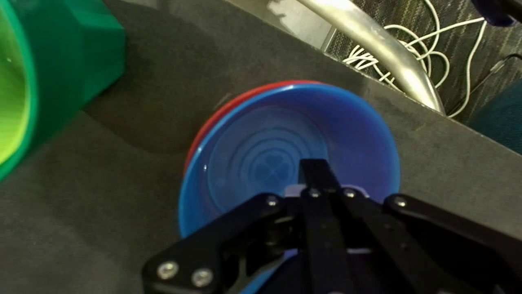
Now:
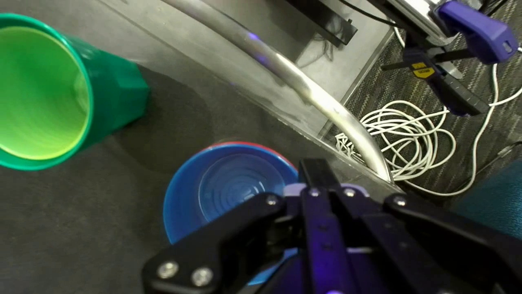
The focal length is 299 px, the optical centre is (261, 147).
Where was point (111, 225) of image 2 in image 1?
[109, 231]
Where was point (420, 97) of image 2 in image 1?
[412, 18]
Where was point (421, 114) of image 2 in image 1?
[413, 38]
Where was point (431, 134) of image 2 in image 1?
[425, 58]
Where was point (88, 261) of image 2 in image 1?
[88, 278]
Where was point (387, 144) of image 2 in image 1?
[380, 76]
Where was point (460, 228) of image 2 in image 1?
on the gripper
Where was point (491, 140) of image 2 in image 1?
[484, 57]
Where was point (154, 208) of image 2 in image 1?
[164, 201]
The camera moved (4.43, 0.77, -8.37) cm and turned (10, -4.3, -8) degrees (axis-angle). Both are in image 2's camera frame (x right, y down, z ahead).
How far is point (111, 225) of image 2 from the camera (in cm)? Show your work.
Same point in image 1: (109, 231)
Lens distortion: small
Corrected for the turn = (109, 231) rotated by (-10, 4.3, 8) degrees = (114, 265)
Disparity in y = 265 - 225 = 40 px
Pixels from centre = 265 - 147 = 118 px
Depth = (focal length · move down - pixels from centre · move ahead) / disparity = (299 · 0.77 - 118 · (-8.37)) / 40 = (230.23 - (-987.66)) / 40 = 1217.89 / 40 = 30.4 cm
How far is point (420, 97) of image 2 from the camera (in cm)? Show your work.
Same point in image 1: (412, 18)
Lens distortion: small
Corrected for the turn = (412, 18) rotated by (-10, 4.3, 8) degrees = (445, 95)
Disparity in x = 445 - 420 = 25 px
Pixels from centre = 445 - 261 = 184 px
Depth = (focal length · move right - pixels from centre · move ahead) / disparity = (299 · 4.43 - 184 · (-8.37)) / 25 = (1324.57 - (-1540.08)) / 25 = 2864.65 / 25 = 114.6 cm
